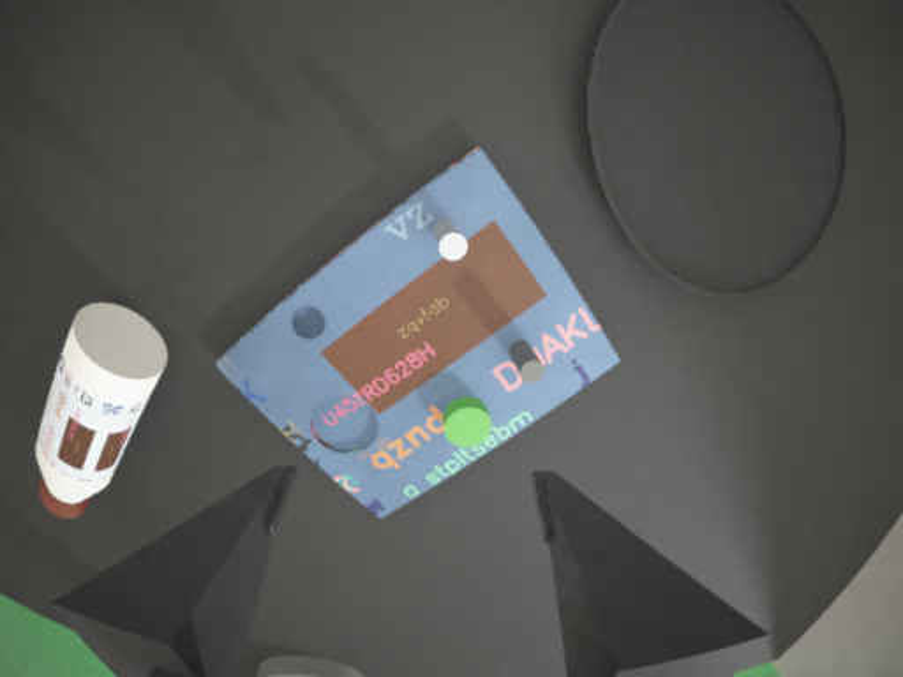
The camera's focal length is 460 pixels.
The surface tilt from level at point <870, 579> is 89 deg.
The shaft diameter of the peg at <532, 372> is 1 cm.
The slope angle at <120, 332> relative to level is 90 deg.
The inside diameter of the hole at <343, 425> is 3 cm.
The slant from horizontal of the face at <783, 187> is 0 deg.
